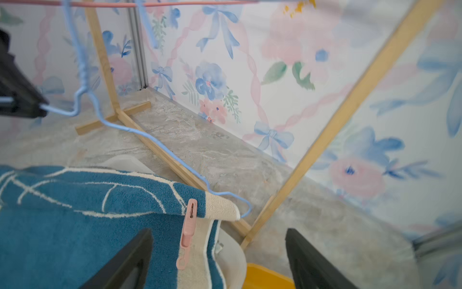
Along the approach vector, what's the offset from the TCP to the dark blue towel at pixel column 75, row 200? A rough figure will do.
Around 83mm
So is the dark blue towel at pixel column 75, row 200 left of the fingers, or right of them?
Left
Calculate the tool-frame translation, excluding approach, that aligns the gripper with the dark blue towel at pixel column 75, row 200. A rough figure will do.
177mm to the left, 56mm down
